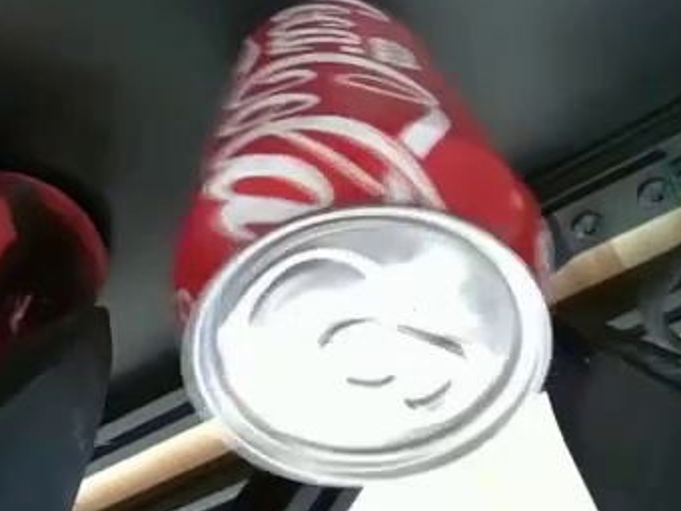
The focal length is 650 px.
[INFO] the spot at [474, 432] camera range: 10 cm
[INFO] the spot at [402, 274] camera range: 9 cm
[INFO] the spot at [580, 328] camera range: 10 cm
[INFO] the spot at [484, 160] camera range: 10 cm
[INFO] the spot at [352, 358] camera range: 10 cm
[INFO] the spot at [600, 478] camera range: 10 cm
